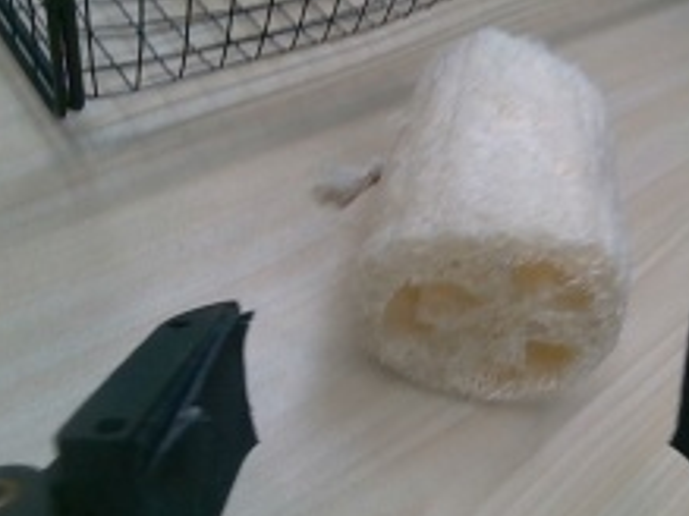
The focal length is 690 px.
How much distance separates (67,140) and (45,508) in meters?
0.153

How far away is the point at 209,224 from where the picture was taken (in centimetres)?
19.5

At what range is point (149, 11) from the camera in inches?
9.18

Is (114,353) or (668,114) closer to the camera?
(114,353)

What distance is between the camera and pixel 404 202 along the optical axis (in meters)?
0.146

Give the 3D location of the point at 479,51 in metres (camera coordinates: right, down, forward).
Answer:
(0.035, -0.053, 0.177)

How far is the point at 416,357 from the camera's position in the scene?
16.9 cm

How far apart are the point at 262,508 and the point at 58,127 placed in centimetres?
12.0

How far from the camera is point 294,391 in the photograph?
0.173 m

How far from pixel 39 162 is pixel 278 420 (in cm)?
9.6

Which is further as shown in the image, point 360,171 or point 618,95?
point 618,95

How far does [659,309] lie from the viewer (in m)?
0.219

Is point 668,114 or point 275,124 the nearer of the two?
point 275,124

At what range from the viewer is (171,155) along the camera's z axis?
20.4 cm

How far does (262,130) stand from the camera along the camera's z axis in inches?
8.60

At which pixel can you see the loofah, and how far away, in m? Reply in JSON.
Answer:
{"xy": [501, 243], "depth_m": 0.134}

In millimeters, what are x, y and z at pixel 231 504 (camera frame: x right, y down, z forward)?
(-25, 56, 154)
